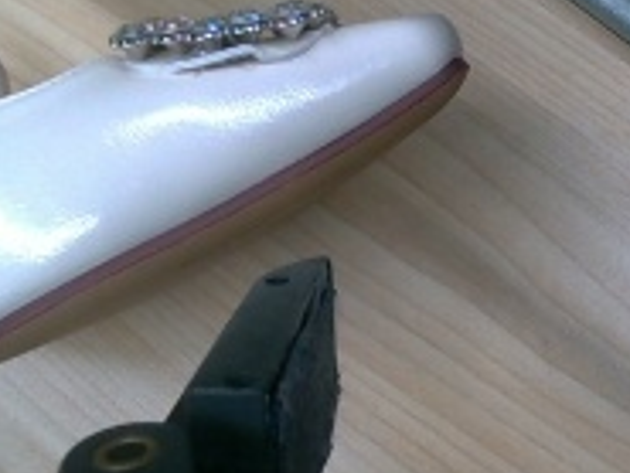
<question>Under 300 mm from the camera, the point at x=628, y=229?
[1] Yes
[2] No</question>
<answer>1</answer>
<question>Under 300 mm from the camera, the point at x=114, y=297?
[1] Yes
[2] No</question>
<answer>1</answer>
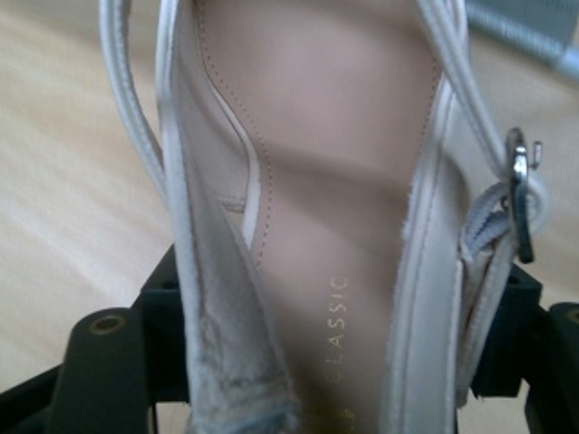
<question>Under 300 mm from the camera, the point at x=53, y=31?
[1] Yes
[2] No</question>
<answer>1</answer>
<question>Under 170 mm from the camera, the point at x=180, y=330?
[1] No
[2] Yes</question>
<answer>2</answer>
